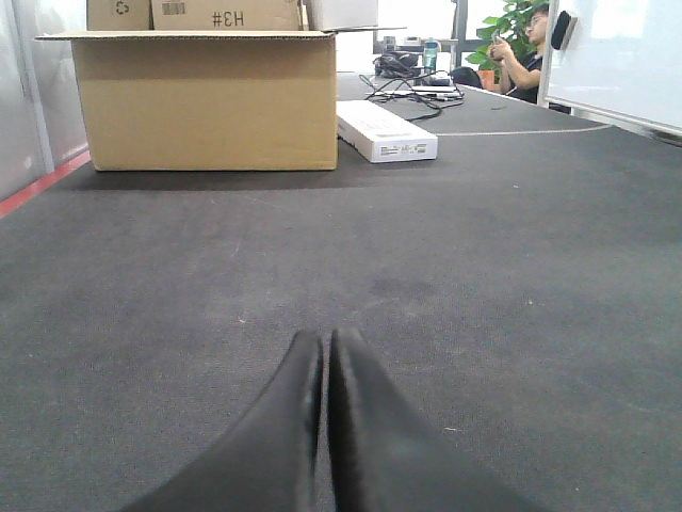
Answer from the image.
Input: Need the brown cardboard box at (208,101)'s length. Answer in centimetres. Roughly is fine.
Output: 44
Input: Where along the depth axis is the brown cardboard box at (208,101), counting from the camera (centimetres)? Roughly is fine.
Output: 92
